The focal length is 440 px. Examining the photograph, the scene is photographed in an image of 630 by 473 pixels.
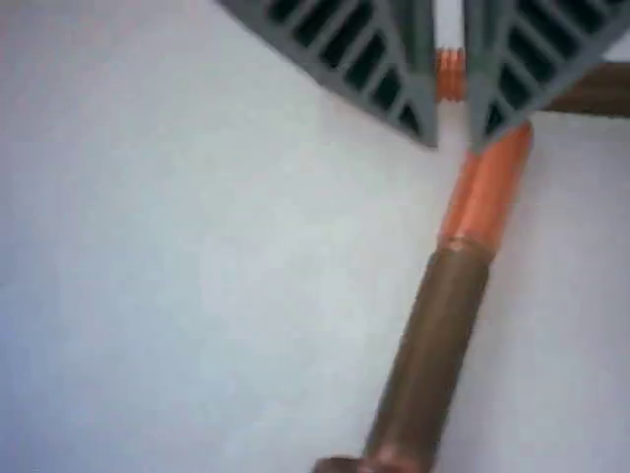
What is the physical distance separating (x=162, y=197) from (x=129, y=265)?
3.5cm

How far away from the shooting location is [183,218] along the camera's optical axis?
17.9cm

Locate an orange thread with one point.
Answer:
(450, 75)

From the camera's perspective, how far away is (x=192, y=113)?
0.535 ft

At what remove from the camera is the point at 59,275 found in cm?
19.1

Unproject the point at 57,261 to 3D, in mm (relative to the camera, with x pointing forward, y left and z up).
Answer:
(188, 108, -11)

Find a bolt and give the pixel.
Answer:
[462, 257]

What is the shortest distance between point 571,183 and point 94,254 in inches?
7.54

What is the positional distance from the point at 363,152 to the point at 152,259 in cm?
9.8

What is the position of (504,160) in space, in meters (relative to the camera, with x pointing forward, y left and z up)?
(0.150, -0.064, 0.025)

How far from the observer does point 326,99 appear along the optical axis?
15.9 cm

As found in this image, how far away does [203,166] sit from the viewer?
0.559 ft

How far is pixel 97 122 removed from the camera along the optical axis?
16.5 centimetres

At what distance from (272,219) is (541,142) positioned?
104mm

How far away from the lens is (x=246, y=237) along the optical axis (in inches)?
7.13

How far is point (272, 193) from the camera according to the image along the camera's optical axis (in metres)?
0.174
